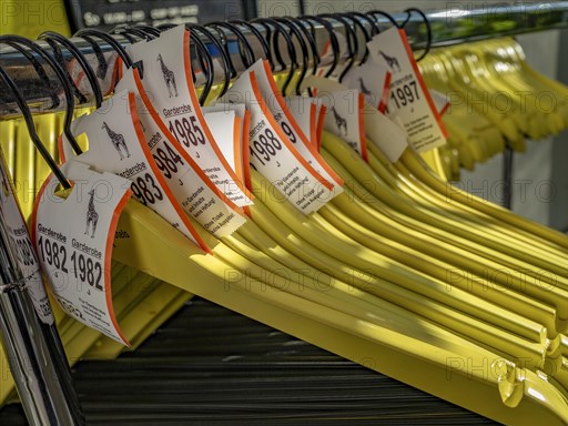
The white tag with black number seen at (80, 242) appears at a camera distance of 65.8 cm.
